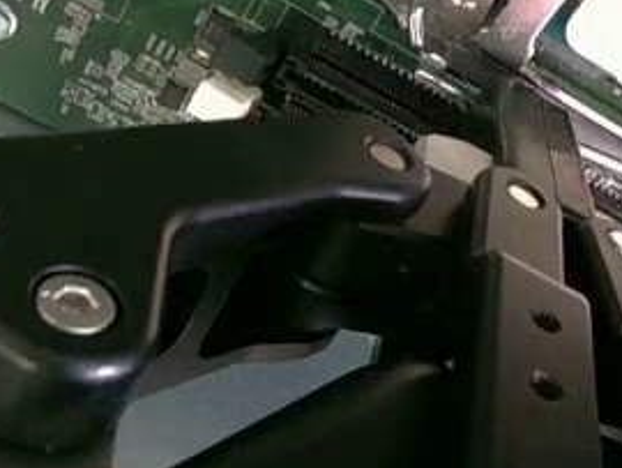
1. Measured from the camera, is pixel (247, 330) farther than pixel (130, 49)? Format: JSON
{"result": false}
2. does pixel (431, 261) sit further than 160 mm away from the lens
Format: JSON
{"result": false}
3. Which is further off, pixel (275, 148) or pixel (148, 273)? Format: JSON
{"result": "pixel (275, 148)"}
4. camera to pixel (252, 178) distance pls
In mm, please. Roughly is fine. Format: JSON
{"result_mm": 97}
5. Could you estimate how far pixel (215, 289) is from the camera? In mm, please. Roughly is fine. Format: JSON
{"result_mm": 100}
